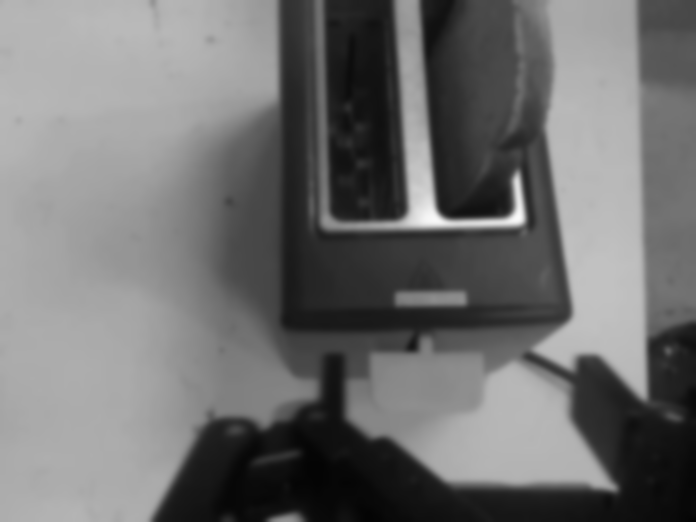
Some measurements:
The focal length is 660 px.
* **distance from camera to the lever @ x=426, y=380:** 0.28 meters
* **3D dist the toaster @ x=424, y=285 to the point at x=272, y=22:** 0.31 meters
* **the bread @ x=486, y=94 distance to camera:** 0.28 meters
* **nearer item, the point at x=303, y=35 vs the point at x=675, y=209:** the point at x=303, y=35
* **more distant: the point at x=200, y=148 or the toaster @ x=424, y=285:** the point at x=200, y=148
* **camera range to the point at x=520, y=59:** 0.25 meters
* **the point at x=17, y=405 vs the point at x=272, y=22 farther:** the point at x=272, y=22
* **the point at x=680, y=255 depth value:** 1.38 meters
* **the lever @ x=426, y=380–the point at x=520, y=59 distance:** 0.13 meters
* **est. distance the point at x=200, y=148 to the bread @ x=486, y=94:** 0.25 meters
